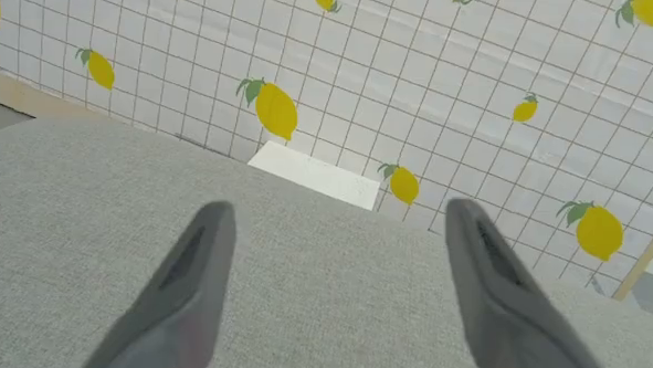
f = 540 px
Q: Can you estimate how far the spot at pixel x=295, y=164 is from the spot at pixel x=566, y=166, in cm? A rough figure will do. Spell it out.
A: Forty-five centimetres.
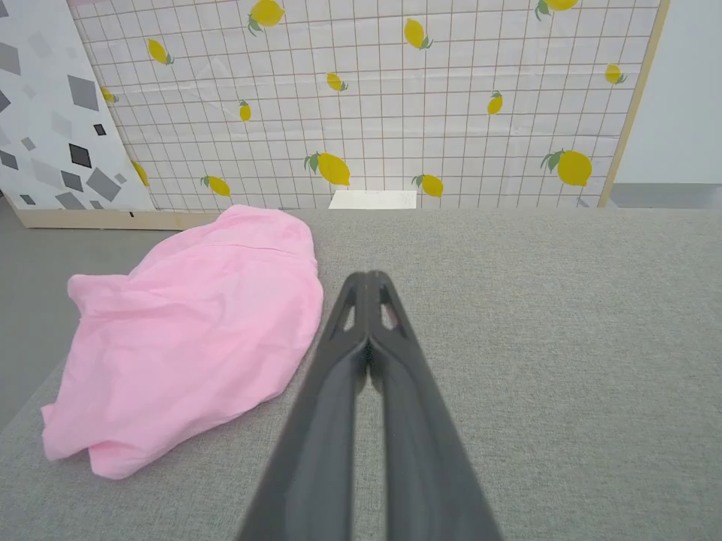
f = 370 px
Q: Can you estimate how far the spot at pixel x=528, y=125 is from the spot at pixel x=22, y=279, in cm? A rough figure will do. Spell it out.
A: One hundred forty-six centimetres.
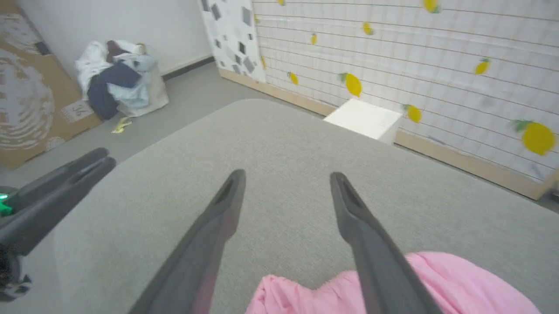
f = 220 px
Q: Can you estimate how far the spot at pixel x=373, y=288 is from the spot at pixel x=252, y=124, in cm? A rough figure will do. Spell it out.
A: Forty-four centimetres.
